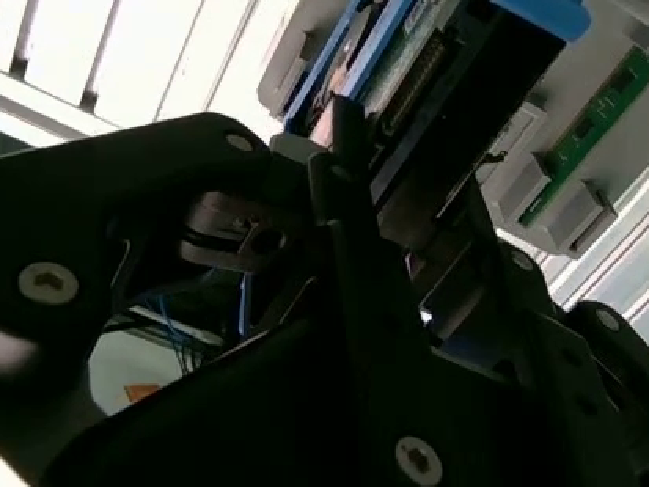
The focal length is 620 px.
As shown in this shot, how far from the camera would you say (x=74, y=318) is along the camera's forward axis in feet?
0.230

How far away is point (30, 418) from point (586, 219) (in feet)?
1.028

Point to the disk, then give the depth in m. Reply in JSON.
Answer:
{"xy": [434, 47], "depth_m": 0.131}

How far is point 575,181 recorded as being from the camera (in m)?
0.340

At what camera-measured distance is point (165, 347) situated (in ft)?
4.517

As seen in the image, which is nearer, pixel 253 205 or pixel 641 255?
pixel 253 205

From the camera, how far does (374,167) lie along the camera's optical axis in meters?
0.139

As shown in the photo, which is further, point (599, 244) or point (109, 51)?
point (599, 244)

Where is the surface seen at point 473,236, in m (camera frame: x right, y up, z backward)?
(0.032, 0.002, -0.134)

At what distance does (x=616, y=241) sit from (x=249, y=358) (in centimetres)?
34.5

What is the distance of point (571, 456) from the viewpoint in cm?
7.6

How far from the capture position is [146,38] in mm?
322

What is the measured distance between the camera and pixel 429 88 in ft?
0.431

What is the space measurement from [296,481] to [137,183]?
4.9cm

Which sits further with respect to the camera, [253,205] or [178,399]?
[253,205]

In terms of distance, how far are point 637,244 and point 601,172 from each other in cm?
6.3

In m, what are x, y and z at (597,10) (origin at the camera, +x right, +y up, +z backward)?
(0.132, 0.113, -0.289)

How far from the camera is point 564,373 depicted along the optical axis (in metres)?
0.089
